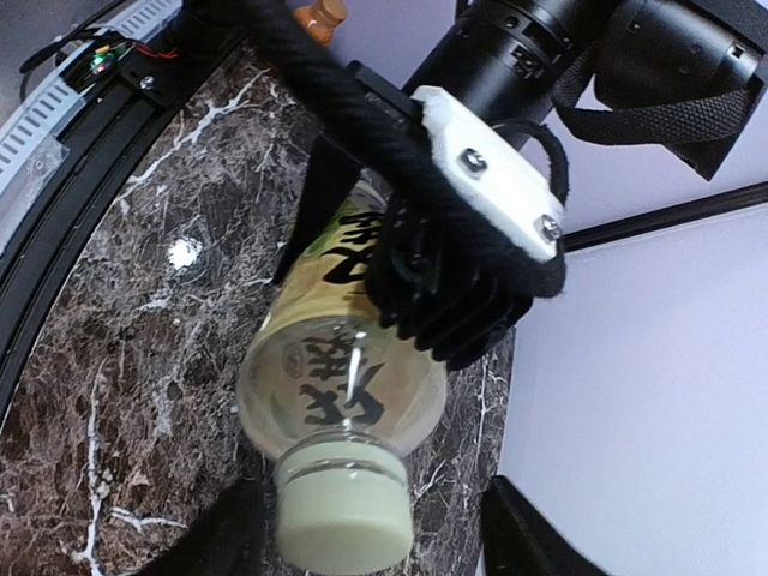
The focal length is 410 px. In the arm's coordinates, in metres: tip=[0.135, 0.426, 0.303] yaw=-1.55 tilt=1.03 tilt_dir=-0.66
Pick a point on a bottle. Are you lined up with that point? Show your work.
Bottle: pixel (340, 396)
Going straight down, the gripper lands at: (122, 420)
Error right in the picture ~ -0.011 m, ignoring height (the point only appears right of the landing spot because of the viewpoint)
Error up in the picture ~ 0.025 m
Picture right, in the arm's axes = (cos(yaw), sin(yaw)) = (cos(-1.55), sin(-1.55)) = (0.021, -1.000)
Picture up, in the arm's axes = (-sin(yaw), cos(yaw)) = (1.000, 0.021)
Move = error right * picture right + error up * picture up = -0.011 * (0.021, -1.000) + 0.025 * (1.000, 0.021) = (0.025, 0.012) m
Target = tip + move = (0.135, 0.426) + (0.025, 0.012) = (0.160, 0.438) m
Distance to move = sqrt(0.025**2 + 0.012**2) = 0.028 m
Lined up (within 0.02 m)? 0.028 >= 0.02, so no
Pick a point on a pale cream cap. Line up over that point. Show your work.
Pale cream cap: pixel (345, 522)
Going straight down, the gripper lands at: (122, 420)
Error right in the picture ~ -0.022 m, ignoring height (the point only appears right of the landing spot because of the viewpoint)
Error up in the picture ~ 0.000 m
Picture right, in the arm's axes = (cos(yaw), sin(yaw)) = (cos(-1.55), sin(-1.55)) = (0.021, -1.000)
Picture up, in the arm's axes = (-sin(yaw), cos(yaw)) = (1.000, 0.021)
Move = error right * picture right + error up * picture up = -0.022 * (0.021, -1.000) + 0.000 * (1.000, 0.021) = (0.000, 0.022) m
Target = tip + move = (0.135, 0.426) + (0.000, 0.022) = (0.135, 0.448) m
Distance to move = sqrt(0.000**2 + 0.022**2) = 0.022 m
Lined up already (within 0.02 m)? 0.022 >= 0.02, so no
